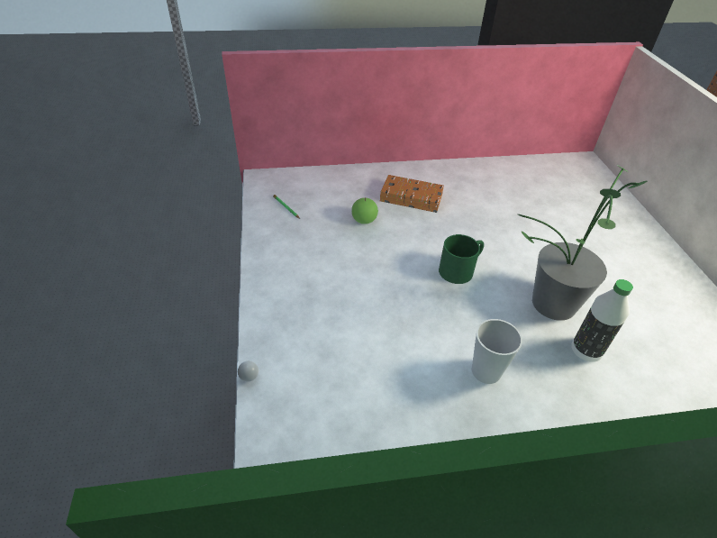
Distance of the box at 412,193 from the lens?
Around 137.0 centimeters

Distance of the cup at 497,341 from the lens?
Around 97.8 centimeters

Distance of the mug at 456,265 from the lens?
Around 113.3 centimeters

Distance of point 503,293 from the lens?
Around 115.5 centimeters

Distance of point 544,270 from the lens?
Around 103.0 centimeters

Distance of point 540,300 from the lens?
Around 109.1 centimeters

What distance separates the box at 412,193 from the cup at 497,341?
Around 54.2 centimeters

